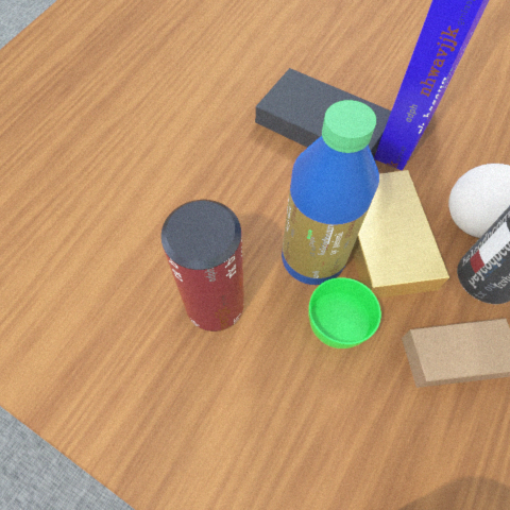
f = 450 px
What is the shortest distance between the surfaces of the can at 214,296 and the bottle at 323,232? 1.9 inches
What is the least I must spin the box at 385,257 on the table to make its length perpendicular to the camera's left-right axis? 9°
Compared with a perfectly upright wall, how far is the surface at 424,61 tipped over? 0°
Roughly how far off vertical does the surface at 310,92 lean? 90°
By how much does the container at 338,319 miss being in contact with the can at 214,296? 2.2 inches
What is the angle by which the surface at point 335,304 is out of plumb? 90°
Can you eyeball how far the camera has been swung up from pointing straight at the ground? 27°
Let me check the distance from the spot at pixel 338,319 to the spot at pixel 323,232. 4.0 inches
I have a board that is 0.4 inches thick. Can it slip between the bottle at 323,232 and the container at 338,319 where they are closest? no
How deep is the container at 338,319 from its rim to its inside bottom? 0.9 inches
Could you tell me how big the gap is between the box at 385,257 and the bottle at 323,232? 0.2 inches
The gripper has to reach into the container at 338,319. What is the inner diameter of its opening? 2.2 inches
